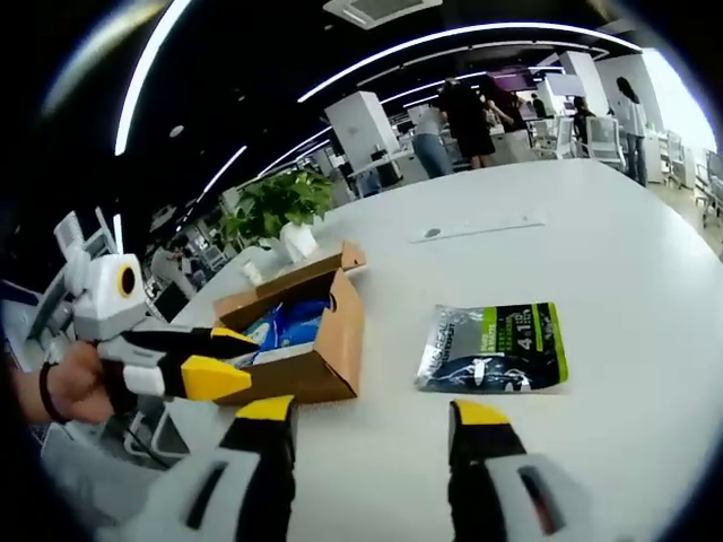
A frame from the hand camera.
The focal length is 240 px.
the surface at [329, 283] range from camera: 344 millimeters.
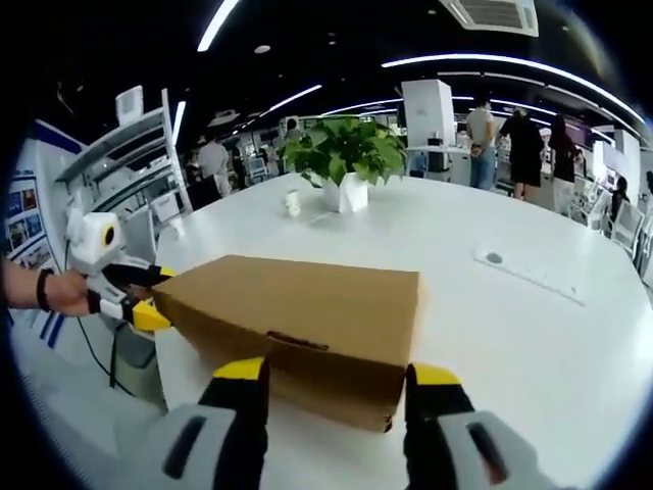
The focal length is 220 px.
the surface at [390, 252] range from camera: 437 millimeters.
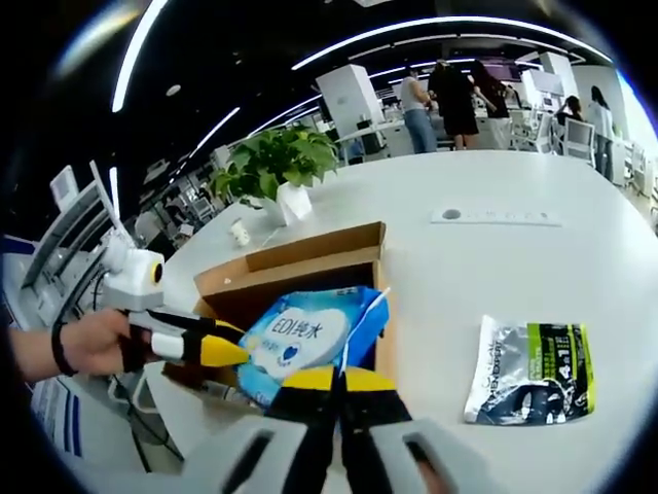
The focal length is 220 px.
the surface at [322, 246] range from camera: 397 millimeters.
